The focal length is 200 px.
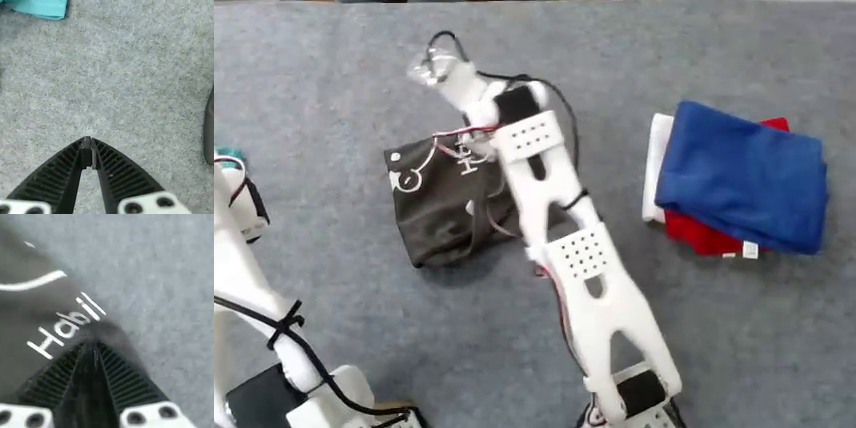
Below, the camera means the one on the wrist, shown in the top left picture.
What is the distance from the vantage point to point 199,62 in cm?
22.4

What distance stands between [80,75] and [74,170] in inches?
5.59

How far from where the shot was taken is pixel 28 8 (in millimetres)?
203

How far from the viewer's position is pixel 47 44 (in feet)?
0.712

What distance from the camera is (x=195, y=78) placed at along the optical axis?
227 mm

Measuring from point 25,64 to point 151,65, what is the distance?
0.451 feet

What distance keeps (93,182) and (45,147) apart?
0.238 feet

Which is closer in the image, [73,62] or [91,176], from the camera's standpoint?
[73,62]

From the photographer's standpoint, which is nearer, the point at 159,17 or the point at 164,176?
the point at 159,17

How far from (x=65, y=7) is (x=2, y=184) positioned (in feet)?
0.720

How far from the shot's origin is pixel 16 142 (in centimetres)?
23.9

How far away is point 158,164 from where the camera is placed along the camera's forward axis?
0.248 m

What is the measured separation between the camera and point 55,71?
22.3 cm

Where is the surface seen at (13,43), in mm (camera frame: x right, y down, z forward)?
(-101, -68, 216)

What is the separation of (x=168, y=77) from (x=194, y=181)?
0.133m

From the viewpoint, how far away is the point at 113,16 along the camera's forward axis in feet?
0.696

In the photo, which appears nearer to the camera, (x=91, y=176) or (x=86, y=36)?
(x=86, y=36)

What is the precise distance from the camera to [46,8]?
7.97 inches

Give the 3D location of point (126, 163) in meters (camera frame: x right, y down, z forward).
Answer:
(0.010, 0.028, 0.102)

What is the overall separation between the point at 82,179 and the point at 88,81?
121mm

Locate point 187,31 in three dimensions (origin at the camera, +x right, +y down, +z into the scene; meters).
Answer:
(0.085, -0.080, 0.217)
